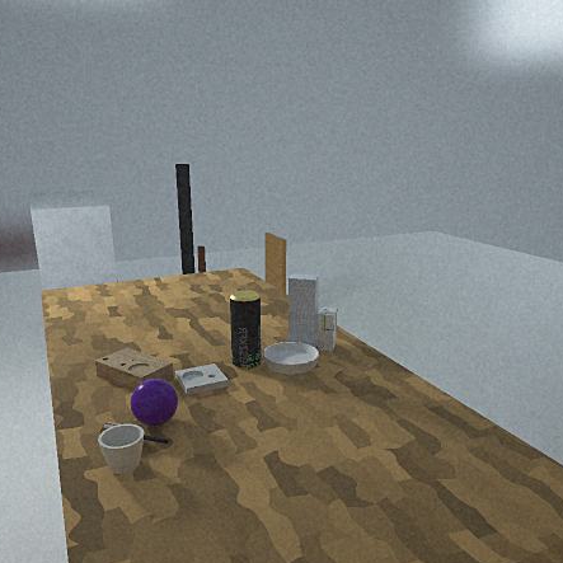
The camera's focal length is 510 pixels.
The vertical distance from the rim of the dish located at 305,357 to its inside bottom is 1.6 cm.
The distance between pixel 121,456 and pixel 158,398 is 10.8 cm.
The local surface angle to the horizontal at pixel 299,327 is 90°.
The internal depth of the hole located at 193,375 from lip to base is 0.7 cm.
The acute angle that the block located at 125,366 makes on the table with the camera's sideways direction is 34°.
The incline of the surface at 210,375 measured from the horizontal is 0°.
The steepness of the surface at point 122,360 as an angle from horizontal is 0°.
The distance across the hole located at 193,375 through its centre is 3.5 cm.
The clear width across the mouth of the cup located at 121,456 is 4.7 cm.
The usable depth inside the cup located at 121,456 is 3.8 cm.
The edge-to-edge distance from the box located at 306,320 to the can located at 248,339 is 7.4 cm.
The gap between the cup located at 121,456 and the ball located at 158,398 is 4.4 cm.
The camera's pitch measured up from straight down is 74°.
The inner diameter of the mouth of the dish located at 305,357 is 9.8 cm.
